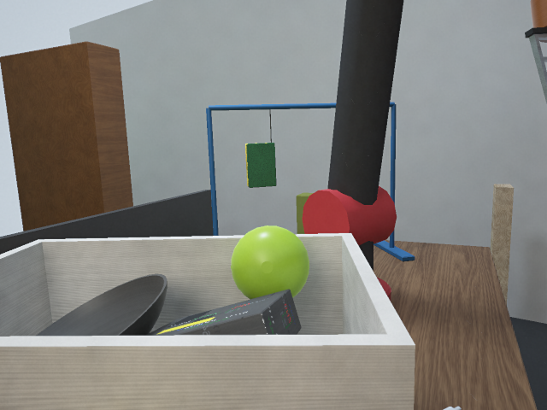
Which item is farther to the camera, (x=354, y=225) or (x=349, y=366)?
(x=354, y=225)

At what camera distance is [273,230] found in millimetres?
405

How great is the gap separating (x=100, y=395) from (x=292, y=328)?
6.55 inches

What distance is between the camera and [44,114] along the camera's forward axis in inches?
57.54

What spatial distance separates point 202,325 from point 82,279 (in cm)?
25.1

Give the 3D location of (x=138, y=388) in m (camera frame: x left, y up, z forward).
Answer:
(0.077, -0.105, 0.232)

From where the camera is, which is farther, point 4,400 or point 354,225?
point 354,225

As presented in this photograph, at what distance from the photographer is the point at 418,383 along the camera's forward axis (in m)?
0.47

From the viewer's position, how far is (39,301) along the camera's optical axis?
1.567 feet

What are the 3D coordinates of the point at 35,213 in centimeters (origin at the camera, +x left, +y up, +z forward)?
(92.2, -3.5, 157.0)

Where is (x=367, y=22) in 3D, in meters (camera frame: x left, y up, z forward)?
(-0.128, 0.247, 0.549)

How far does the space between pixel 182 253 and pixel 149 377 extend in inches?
9.97

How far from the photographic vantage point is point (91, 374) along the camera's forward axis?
0.23 meters

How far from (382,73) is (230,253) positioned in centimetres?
32.8

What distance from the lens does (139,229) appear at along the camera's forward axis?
1.02 meters

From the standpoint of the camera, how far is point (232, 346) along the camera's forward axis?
0.22 metres

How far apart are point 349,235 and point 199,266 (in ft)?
0.59

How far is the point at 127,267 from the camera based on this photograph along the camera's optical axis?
0.48 meters

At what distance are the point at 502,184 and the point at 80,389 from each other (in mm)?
2030

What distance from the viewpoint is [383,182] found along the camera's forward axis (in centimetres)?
286.7
